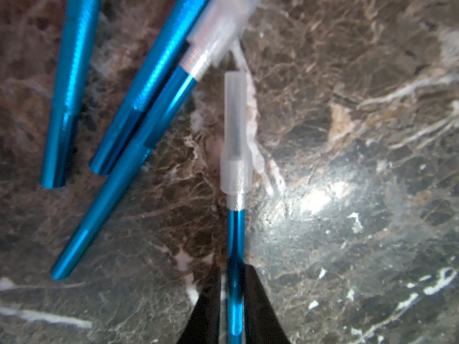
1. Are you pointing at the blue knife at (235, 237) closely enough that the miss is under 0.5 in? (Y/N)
N
